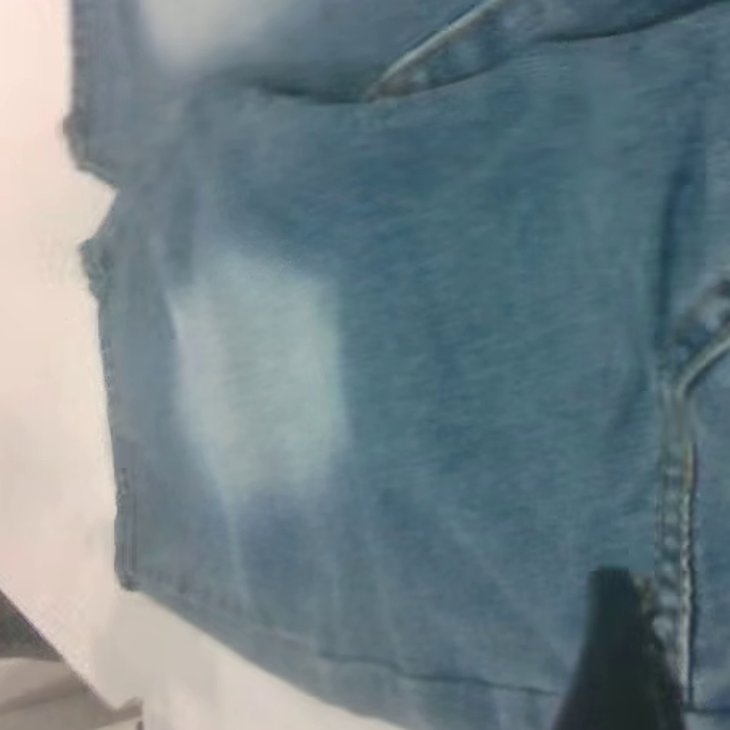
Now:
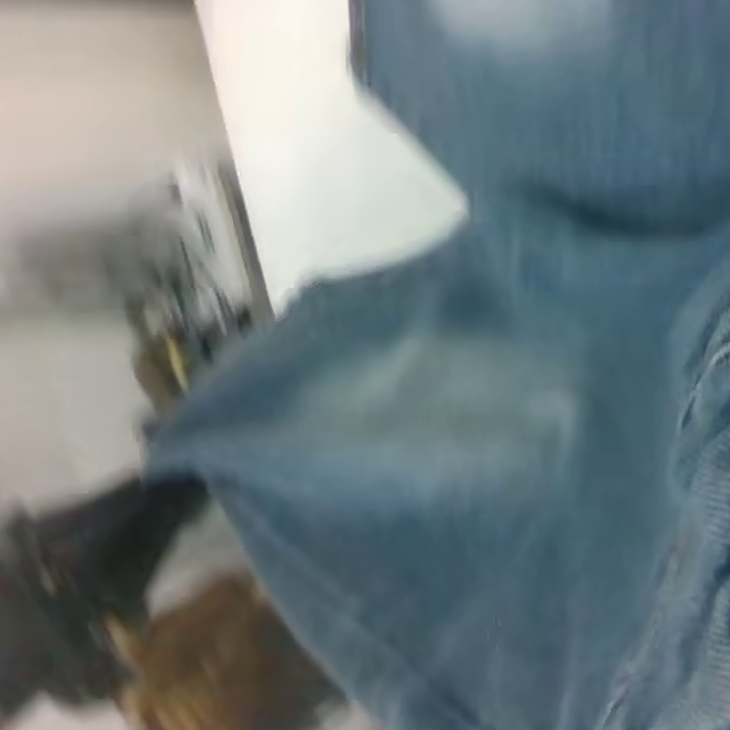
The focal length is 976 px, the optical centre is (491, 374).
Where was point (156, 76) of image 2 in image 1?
out of view
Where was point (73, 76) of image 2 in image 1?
out of view
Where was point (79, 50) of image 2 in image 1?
out of view
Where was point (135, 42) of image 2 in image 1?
out of view
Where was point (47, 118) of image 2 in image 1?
out of view
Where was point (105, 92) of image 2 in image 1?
out of view
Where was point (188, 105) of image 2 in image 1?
out of view
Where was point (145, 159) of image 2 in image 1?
out of view
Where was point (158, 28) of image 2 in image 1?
out of view
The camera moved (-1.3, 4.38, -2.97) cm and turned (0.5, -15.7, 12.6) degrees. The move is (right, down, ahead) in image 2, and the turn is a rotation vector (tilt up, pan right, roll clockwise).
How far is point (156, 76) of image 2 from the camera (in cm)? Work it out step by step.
Match in image 1: out of view, so can't triangulate
Depth by eye ~ 103.2 cm
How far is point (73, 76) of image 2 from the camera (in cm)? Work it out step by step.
Match in image 1: out of view, so can't triangulate
Depth by eye ~ 98.9 cm
